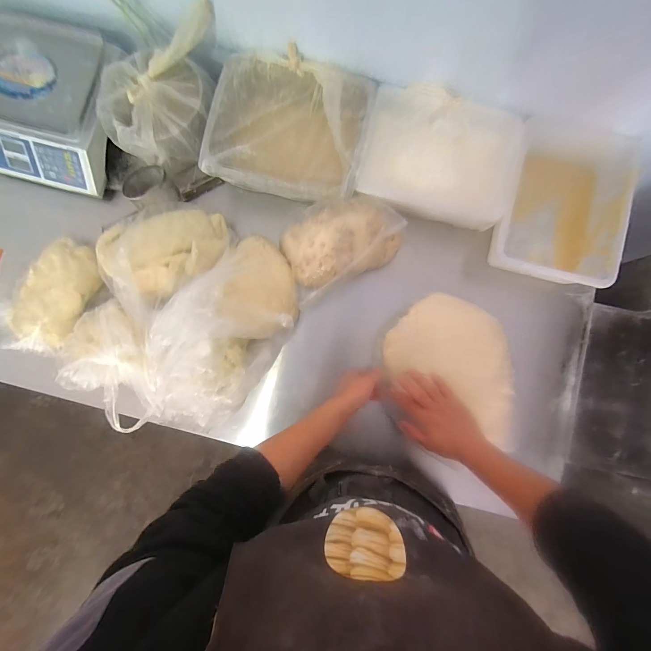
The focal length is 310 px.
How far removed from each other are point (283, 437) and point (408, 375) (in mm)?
298

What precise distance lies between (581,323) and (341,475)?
24.76 inches

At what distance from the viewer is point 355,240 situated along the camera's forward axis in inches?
25.66

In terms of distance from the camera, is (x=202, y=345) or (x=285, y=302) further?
(x=285, y=302)

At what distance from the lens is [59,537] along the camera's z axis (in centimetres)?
156.1

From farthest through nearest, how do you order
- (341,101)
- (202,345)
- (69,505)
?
(69,505)
(341,101)
(202,345)

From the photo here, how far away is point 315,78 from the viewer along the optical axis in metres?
0.653

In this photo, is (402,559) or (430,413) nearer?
(402,559)

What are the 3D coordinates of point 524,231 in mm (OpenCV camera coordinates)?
(481, -227, 746)

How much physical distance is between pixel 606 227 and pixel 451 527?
680 millimetres

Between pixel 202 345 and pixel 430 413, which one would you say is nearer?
pixel 202 345

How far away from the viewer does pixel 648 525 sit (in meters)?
0.576

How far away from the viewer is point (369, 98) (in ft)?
2.146

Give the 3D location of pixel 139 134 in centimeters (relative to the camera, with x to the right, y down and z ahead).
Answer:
(-37.3, -38.3, 61.8)

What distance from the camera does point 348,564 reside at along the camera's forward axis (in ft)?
0.965

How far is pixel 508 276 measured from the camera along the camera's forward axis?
73.2 centimetres

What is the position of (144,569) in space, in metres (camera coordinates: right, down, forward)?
(-0.157, 0.212, 0.267)

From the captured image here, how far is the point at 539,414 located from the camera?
27.14 inches

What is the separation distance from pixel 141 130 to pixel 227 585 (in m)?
0.755

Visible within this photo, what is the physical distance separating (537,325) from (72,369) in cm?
99.0

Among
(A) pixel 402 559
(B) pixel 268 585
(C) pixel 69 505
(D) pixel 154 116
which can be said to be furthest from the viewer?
(C) pixel 69 505

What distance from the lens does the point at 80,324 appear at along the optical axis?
26.24 inches

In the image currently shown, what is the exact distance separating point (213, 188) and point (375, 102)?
15.99 inches
